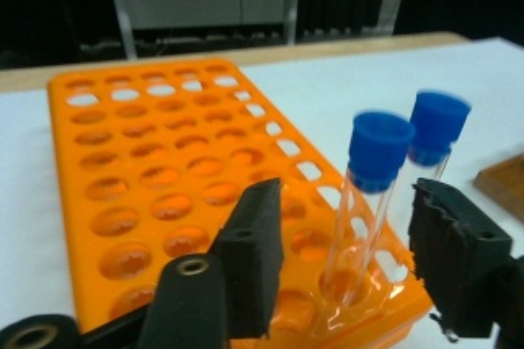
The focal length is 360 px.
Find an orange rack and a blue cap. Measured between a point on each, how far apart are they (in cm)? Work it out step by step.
Orange rack: at (172, 134), depth ≈ 19.6 cm
Blue cap: at (382, 132), depth ≈ 9.4 cm
Difference in the image plane ≈ 9.9 cm
Depth difference = 19.6 - 9.4 = 10.2 cm
Straight-line distance = √(difference in the image plane² + depth difference²) = √(9.9² + 10.2²) = 14.2 cm
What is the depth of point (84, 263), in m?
0.129
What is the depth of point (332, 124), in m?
0.321
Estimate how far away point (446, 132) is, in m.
0.102
